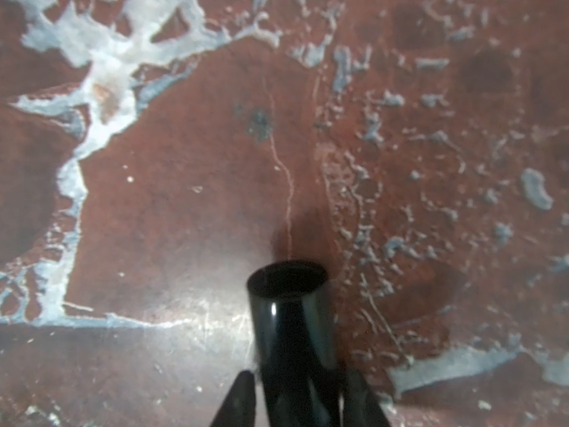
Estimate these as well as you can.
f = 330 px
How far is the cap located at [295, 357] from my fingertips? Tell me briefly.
Measured from the fingertips, the cap located at [295, 357] is 21 mm away.

